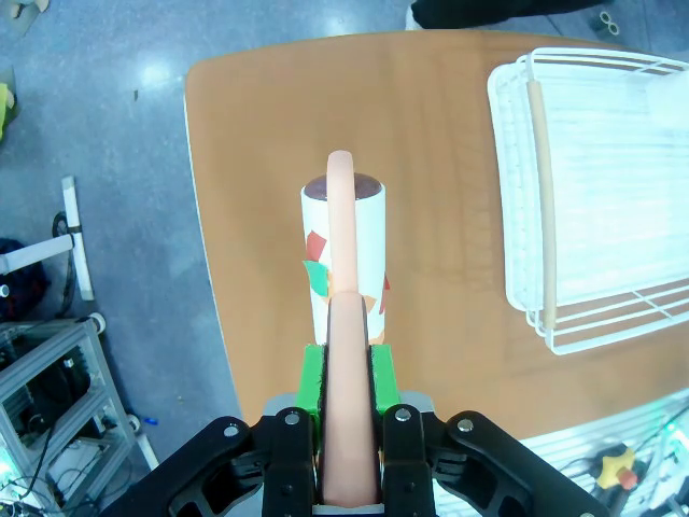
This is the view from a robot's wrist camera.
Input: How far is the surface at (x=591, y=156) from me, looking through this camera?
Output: That's 432 millimetres.
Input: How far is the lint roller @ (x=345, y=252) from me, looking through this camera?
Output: That's 154 millimetres.
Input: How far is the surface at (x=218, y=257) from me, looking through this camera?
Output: That's 478 millimetres.
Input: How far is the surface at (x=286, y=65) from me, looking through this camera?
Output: That's 422 millimetres.
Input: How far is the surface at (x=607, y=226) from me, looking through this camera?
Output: That's 453 millimetres.
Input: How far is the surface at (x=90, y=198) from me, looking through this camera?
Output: That's 1277 millimetres.
